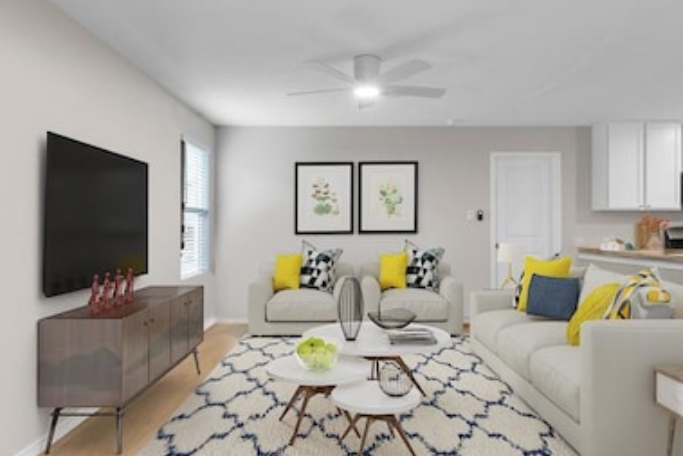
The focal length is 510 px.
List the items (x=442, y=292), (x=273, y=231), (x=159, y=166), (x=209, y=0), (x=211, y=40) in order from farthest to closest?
1. (x=273, y=231)
2. (x=442, y=292)
3. (x=159, y=166)
4. (x=211, y=40)
5. (x=209, y=0)

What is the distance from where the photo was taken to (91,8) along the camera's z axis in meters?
2.90

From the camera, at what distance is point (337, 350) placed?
295 centimetres

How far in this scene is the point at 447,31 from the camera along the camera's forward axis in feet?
10.3

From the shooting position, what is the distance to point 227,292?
6316 mm

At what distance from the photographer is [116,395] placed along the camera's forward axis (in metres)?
2.76

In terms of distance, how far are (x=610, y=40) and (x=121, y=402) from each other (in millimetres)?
3677

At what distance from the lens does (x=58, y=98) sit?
296cm

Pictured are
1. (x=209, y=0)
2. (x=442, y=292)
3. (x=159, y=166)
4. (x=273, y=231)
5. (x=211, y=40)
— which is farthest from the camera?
(x=273, y=231)

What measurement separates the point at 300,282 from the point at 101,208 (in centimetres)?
266

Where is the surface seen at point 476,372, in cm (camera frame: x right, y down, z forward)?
(109, 115, 406)

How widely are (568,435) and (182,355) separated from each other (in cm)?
258

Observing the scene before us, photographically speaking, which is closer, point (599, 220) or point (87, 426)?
point (87, 426)

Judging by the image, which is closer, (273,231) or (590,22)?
(590,22)

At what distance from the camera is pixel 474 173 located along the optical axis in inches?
246

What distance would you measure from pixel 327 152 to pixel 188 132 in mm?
1747

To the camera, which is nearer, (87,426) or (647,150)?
(87,426)

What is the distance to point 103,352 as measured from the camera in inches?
109

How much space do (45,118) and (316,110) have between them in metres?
2.86

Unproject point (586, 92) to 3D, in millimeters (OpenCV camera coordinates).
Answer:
(2271, -1254, 4541)

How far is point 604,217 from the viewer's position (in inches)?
245

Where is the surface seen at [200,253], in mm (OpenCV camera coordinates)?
(-1602, 281, 5896)

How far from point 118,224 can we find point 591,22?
131 inches
